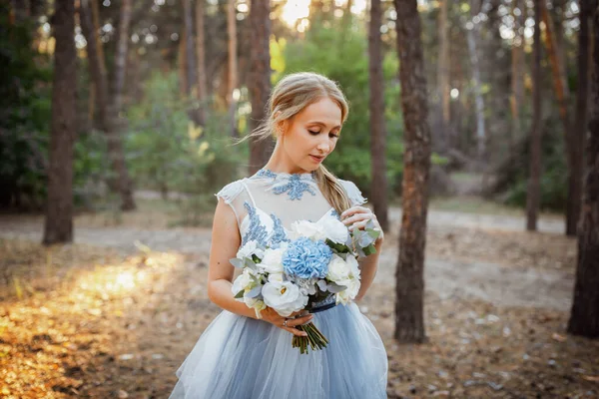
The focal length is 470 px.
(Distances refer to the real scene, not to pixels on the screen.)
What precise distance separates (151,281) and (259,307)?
614 cm

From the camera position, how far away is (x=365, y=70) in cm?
1446

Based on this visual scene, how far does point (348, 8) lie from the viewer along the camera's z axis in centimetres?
1318

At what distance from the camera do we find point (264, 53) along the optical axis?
5.81 m

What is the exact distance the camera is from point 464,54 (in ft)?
103

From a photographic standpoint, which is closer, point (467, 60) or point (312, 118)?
point (312, 118)

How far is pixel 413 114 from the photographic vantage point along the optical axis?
15.0ft

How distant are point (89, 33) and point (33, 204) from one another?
581 cm

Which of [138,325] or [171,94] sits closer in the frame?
[138,325]

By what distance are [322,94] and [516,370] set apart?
386 centimetres

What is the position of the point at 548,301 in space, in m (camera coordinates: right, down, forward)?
(3.77, 1.55, 7.05)

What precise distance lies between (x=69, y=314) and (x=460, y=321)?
4912 mm

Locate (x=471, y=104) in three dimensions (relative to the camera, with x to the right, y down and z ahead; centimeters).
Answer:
(1183, -655, 3206)

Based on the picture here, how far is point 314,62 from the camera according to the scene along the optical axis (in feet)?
47.3

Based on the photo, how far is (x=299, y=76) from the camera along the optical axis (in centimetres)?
217

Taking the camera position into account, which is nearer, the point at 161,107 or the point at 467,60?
the point at 161,107

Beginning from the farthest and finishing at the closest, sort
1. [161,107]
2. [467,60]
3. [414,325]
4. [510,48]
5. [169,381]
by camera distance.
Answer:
[467,60], [510,48], [161,107], [414,325], [169,381]

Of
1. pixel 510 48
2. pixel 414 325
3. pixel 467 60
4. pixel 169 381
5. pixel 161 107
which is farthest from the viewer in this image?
pixel 467 60

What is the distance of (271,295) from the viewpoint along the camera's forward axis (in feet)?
5.74

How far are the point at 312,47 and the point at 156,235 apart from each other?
7379 millimetres

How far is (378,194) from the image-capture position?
11.6 m

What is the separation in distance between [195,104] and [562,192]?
13499 millimetres

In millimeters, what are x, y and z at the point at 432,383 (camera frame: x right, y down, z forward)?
(1235, 1707, 4324)
